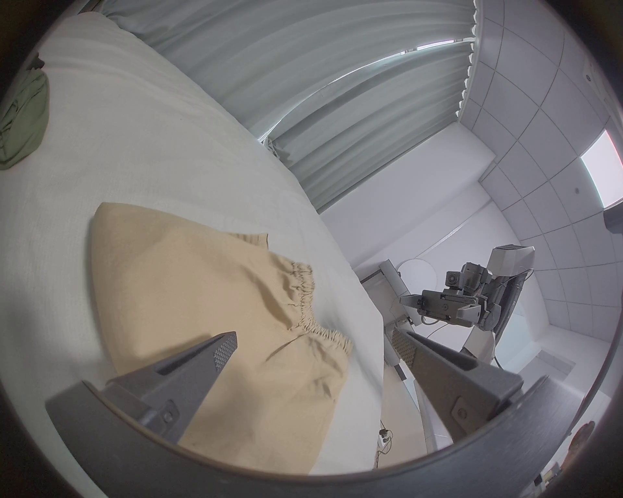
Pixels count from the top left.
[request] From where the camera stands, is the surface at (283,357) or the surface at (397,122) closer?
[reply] surface at (283,357)
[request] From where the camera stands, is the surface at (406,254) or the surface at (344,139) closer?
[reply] surface at (344,139)
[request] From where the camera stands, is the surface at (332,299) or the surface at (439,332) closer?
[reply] surface at (332,299)
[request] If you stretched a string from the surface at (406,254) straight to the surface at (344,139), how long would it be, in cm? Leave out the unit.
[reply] 191
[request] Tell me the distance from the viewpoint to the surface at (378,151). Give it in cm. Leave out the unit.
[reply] 169
